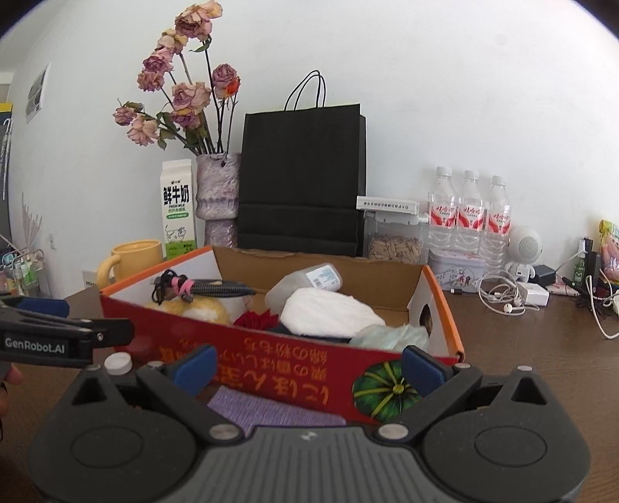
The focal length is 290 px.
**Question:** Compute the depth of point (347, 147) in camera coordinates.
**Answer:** 47.9 centimeters, roughly.

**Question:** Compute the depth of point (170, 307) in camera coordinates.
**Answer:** 25.0 centimeters, roughly.

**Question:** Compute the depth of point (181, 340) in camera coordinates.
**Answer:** 21.3 centimeters, roughly.

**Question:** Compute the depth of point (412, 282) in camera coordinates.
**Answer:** 37.4 centimeters, roughly.

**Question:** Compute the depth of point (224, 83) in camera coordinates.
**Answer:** 43.5 centimeters, roughly.

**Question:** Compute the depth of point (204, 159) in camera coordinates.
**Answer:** 55.7 centimeters, roughly.

